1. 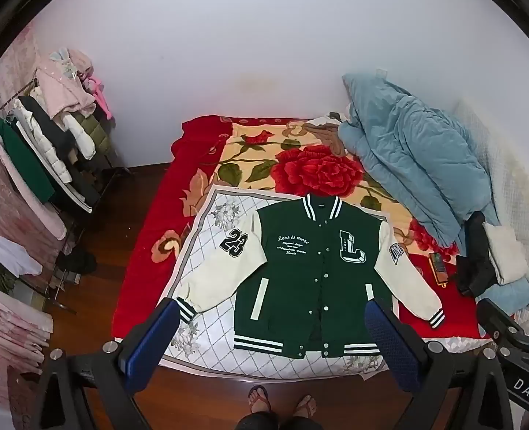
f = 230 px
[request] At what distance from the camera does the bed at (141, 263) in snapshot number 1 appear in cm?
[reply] It's about 79.6cm away.
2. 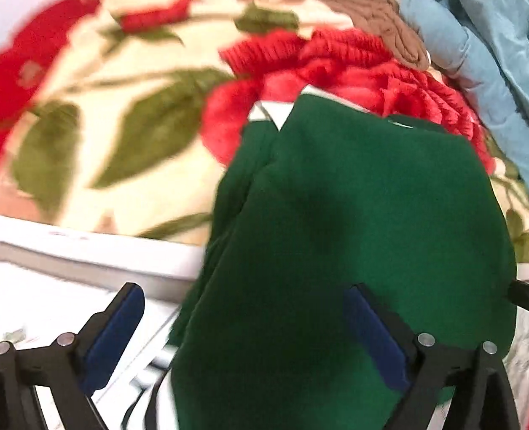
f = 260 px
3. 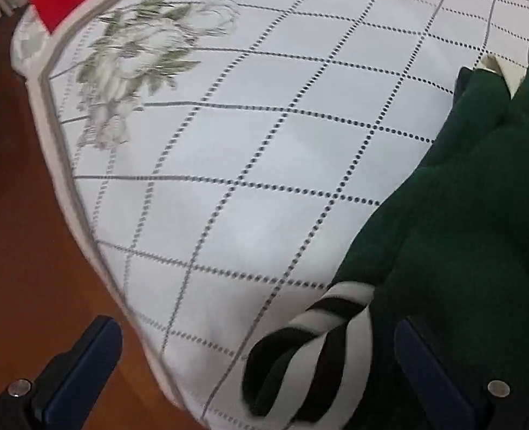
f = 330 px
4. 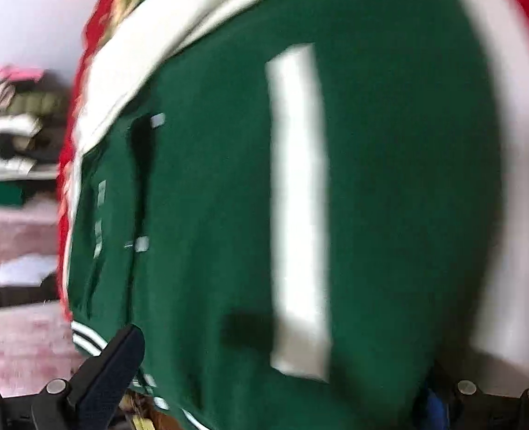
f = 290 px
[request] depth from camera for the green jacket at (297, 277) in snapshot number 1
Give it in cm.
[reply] About 73.0cm from the camera.
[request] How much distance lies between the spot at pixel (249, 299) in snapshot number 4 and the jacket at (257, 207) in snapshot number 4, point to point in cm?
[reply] Close to 4.4cm.
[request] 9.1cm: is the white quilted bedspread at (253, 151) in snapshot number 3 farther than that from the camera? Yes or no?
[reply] Yes.
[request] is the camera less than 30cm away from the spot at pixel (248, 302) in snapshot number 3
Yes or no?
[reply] Yes.
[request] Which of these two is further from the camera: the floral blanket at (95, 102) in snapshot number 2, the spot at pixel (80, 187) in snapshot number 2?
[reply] I'd go with the floral blanket at (95, 102) in snapshot number 2.
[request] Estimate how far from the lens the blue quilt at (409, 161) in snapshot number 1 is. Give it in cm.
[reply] 88.2cm or so.
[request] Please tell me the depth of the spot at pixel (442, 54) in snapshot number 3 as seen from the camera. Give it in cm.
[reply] Maybe 23.2cm.
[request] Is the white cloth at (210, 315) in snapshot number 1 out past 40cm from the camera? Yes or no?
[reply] Yes.
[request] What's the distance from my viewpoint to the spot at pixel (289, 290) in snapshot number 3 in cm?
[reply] Around 18.7cm.
